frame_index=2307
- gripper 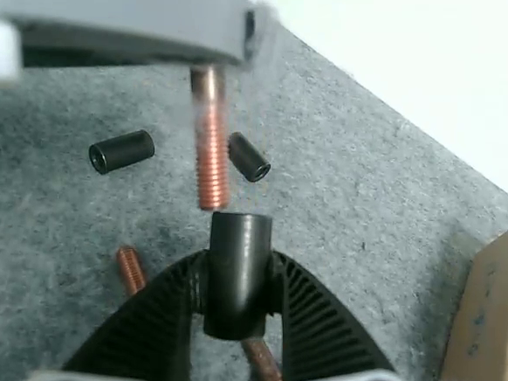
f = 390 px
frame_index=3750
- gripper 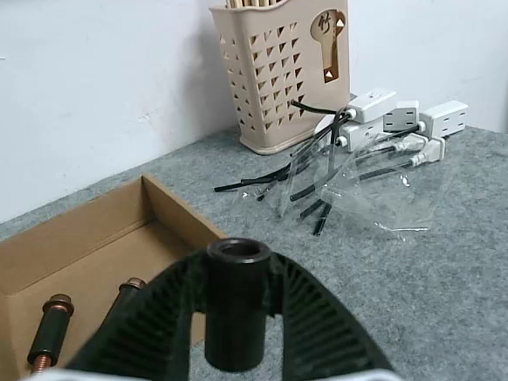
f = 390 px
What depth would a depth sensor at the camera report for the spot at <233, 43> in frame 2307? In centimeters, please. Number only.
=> 8.9
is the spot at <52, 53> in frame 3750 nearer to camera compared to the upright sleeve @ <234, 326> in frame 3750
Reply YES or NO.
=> NO
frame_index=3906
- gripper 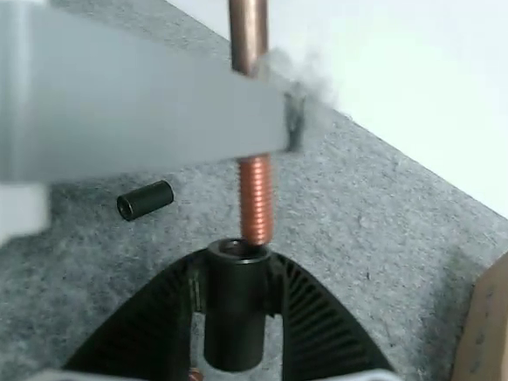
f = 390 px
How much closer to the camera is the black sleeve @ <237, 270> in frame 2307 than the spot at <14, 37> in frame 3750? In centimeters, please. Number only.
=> 26.3
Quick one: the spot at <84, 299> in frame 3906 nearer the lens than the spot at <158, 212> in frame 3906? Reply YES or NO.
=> YES
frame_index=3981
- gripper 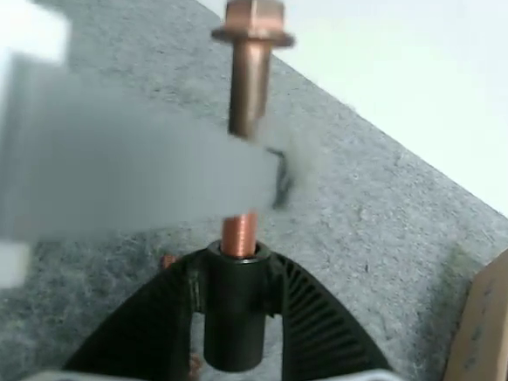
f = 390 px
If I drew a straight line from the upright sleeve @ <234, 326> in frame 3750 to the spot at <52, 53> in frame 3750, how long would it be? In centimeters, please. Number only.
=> 39.2
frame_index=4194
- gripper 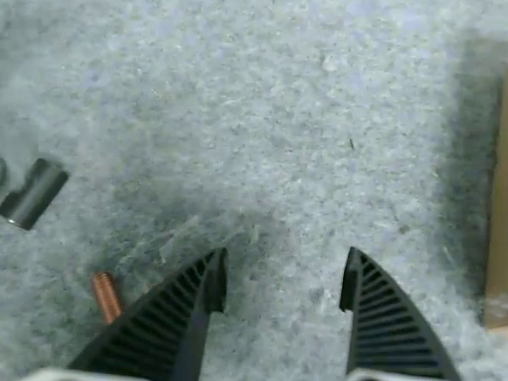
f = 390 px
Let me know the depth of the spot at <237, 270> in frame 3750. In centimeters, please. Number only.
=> 11.1
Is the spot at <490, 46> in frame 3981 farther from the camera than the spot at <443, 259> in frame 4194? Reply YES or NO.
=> YES
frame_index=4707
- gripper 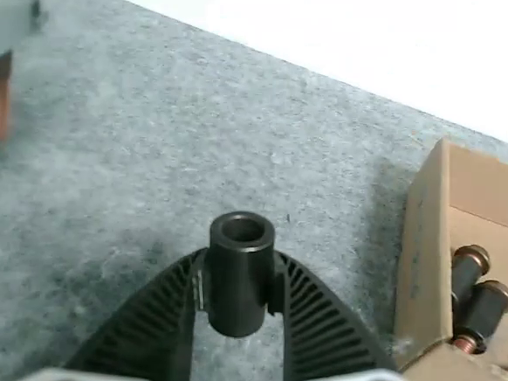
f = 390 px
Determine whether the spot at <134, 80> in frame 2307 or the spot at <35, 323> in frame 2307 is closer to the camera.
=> spot at <35, 323> in frame 2307
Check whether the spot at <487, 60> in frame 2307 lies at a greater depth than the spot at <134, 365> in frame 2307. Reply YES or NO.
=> YES
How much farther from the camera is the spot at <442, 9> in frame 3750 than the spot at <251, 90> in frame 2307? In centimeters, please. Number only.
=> 36.2
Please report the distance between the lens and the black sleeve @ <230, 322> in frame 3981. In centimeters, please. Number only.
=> 11.9
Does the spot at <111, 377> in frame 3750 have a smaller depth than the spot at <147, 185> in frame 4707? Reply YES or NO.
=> YES
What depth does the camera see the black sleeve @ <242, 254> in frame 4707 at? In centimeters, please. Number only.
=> 11.0
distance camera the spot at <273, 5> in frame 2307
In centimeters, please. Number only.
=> 46.6
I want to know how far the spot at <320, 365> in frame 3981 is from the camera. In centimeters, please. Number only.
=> 8.3
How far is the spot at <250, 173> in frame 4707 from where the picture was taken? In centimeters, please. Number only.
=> 27.5
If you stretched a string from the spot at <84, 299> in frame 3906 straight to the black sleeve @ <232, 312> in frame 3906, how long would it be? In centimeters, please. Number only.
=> 12.9
